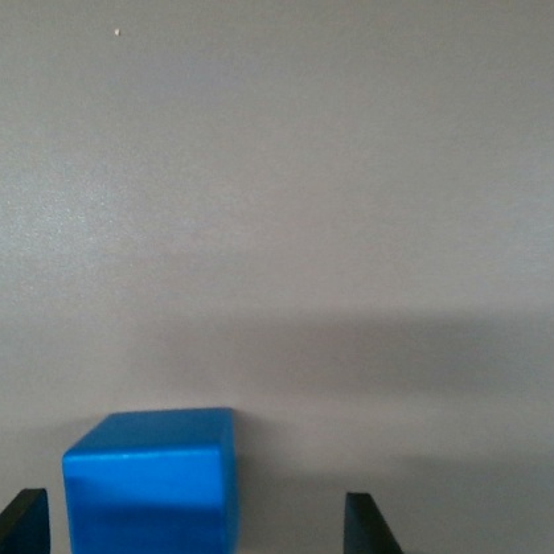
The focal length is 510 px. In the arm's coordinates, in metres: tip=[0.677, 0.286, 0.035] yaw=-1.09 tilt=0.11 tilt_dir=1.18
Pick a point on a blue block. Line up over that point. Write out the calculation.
Blue block: pixel (151, 503)
Where the gripper would land: (202, 505)
Error right in the image ≈ -0.015 m
Error up in the image ≈ 0.003 m
Image right, in the arm's axes = (cos(yaw), sin(yaw)) = (cos(-1.09), sin(-1.09)) = (0.462, -0.887)
Image up, in the arm's axes = (-sin(yaw), cos(yaw)) = (0.887, 0.462)
Move = error right × image right + error up × image up = -0.015 × (0.462, -0.887) + 0.003 × (0.887, 0.462) = (-0.004, 0.015) m
Goal = tip + move = (0.677, 0.286) + (-0.004, 0.015) = (0.673, 0.301) m
Distance to move = √((-0.004)² + 0.015²) = 0.016 m
Lined up before moving (within 0.02 m)? 0.016 < 0.02, so yes
